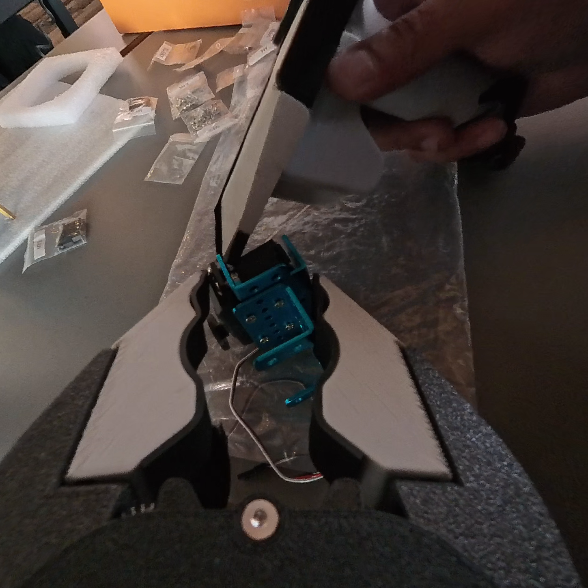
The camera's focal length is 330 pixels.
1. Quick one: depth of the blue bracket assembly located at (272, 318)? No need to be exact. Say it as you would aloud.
Fourteen centimetres
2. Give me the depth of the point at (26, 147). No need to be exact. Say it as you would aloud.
Thirty-four centimetres
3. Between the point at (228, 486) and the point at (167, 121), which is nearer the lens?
The point at (228, 486)
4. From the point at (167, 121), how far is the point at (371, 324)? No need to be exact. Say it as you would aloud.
Thirty centimetres
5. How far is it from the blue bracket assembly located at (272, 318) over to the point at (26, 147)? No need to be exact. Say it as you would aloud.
Thirty-eight centimetres
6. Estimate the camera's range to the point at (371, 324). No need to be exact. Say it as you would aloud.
Ten centimetres
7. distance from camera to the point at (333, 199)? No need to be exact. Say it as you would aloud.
Eighteen centimetres
